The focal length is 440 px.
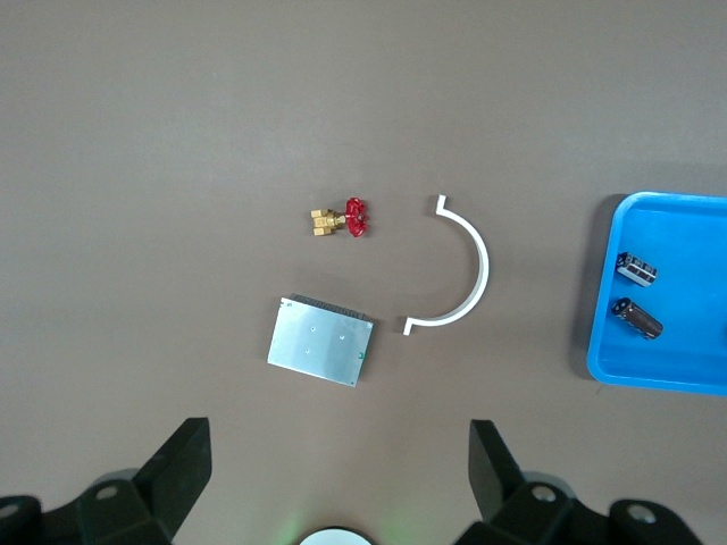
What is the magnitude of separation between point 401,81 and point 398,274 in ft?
0.845

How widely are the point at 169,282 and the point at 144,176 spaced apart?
0.505 ft

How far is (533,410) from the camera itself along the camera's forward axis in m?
0.646

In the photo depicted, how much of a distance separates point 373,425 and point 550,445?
267 millimetres

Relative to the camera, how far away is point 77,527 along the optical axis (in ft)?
0.317

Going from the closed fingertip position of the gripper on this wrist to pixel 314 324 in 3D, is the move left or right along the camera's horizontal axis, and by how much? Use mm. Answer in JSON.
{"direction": "left", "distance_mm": 62}

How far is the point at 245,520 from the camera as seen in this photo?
709 mm

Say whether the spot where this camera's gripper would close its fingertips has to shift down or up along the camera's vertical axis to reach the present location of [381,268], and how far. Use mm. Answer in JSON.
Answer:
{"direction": "up", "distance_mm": 75}

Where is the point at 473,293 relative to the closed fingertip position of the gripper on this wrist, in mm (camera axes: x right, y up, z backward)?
(155, 40, -437)

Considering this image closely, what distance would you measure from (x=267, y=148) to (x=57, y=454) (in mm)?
601

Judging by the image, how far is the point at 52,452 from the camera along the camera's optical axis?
0.707 metres

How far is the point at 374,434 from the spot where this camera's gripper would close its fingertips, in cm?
53.5

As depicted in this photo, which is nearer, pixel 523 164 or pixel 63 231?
pixel 523 164

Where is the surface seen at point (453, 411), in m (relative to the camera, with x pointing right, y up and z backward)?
(0.129, -0.200, -0.654)

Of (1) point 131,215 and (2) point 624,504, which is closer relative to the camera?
(2) point 624,504

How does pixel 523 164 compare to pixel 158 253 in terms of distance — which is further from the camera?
pixel 158 253

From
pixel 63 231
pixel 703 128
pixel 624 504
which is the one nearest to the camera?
pixel 624 504

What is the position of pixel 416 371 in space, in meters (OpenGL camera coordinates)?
(0.072, -0.139, -0.646)

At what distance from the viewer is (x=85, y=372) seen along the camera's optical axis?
0.679 m

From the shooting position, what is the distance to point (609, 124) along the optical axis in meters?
0.570

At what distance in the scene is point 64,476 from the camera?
71.4cm

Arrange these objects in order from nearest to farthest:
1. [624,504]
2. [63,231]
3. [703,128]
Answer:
1. [624,504]
2. [703,128]
3. [63,231]

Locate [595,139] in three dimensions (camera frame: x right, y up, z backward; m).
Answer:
(0.300, 0.182, -0.574)

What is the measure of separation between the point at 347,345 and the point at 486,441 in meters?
0.480

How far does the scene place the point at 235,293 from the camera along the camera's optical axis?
0.642 m

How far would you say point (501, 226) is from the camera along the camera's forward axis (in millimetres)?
602

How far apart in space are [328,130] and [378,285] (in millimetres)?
224
